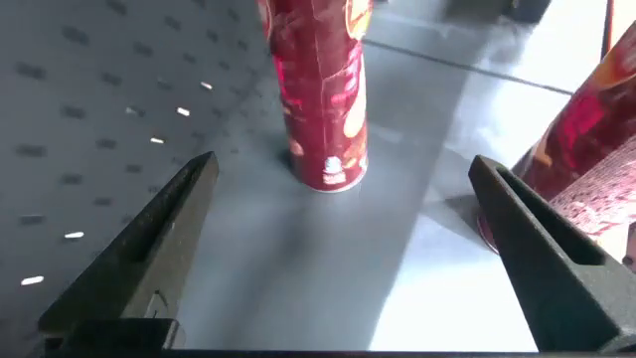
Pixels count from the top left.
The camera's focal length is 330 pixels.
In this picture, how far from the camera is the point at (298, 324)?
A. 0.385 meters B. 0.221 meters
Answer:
B. 0.221 meters
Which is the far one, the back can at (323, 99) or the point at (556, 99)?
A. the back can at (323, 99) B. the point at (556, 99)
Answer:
B. the point at (556, 99)
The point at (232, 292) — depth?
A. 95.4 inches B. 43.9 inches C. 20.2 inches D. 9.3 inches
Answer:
D. 9.3 inches
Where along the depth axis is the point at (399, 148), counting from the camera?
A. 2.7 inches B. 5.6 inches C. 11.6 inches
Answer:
C. 11.6 inches
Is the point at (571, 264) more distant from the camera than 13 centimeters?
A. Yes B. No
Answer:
B. No
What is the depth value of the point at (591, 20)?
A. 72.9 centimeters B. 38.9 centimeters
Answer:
B. 38.9 centimeters
